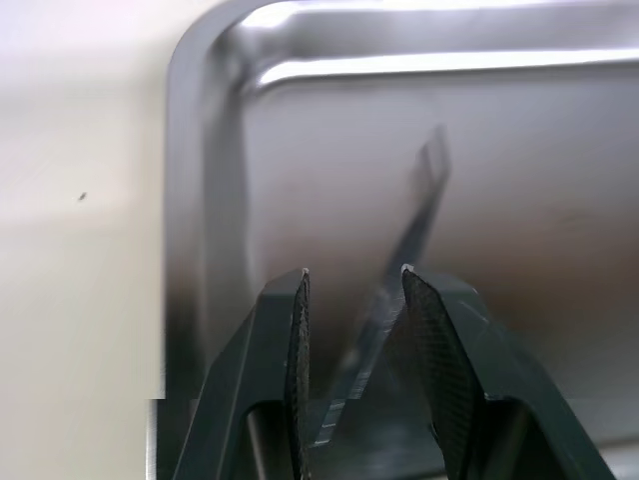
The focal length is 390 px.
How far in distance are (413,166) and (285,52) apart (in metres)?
0.079

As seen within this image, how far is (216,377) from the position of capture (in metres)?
0.062

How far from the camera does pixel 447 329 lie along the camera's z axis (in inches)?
2.71

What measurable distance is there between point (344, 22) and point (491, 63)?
8.3 centimetres

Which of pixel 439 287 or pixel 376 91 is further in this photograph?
pixel 376 91

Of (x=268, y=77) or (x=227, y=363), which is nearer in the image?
(x=227, y=363)

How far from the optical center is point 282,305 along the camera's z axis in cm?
7.4

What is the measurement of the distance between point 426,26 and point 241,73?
92mm

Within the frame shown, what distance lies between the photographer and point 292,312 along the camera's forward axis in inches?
2.84

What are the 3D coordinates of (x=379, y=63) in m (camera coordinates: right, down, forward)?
(0.029, -0.086, 0.191)

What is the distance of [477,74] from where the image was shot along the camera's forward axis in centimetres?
20.4

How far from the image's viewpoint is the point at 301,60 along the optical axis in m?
0.179

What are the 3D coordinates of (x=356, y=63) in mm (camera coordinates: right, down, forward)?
(18, -85, 190)

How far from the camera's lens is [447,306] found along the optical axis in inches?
2.83

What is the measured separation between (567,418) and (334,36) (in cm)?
17.5

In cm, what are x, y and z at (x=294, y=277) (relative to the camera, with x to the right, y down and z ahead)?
(-0.6, 0.8, 8.7)

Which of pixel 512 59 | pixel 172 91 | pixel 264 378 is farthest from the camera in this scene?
pixel 512 59

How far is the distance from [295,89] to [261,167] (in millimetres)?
49

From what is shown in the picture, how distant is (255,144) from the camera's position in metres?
0.171

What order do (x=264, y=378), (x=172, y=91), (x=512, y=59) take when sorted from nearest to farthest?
(x=264, y=378)
(x=172, y=91)
(x=512, y=59)

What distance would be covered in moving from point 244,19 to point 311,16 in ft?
0.119

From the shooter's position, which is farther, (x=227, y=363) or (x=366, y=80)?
(x=366, y=80)

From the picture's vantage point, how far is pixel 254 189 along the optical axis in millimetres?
157
